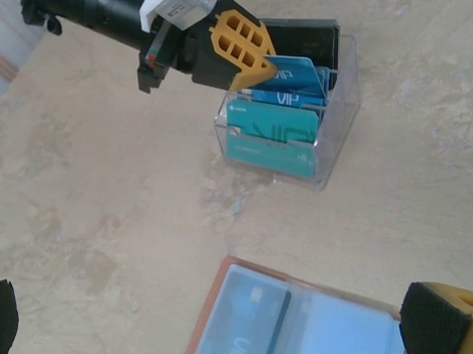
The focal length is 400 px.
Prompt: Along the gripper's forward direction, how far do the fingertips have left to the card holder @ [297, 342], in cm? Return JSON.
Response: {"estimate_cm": 12.3}

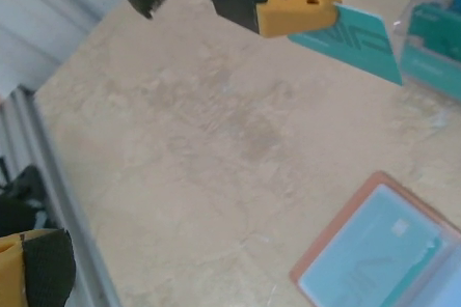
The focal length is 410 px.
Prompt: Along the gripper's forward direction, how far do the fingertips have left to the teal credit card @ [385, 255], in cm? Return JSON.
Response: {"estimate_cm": 13.1}

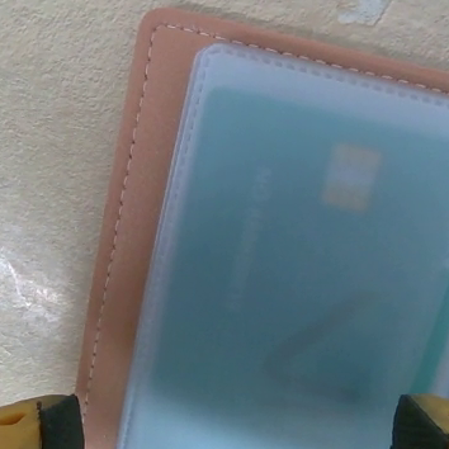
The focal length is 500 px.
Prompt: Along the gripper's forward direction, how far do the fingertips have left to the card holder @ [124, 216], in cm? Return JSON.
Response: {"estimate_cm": 2.2}

